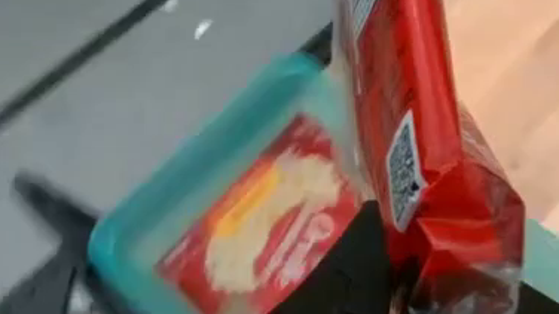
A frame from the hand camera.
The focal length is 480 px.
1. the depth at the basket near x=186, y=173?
34.1 centimeters.
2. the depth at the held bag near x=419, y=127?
6.9 centimeters.
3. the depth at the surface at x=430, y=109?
6.9 centimeters.
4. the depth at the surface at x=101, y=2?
173.9 centimeters.
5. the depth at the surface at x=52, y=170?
148.5 centimeters.
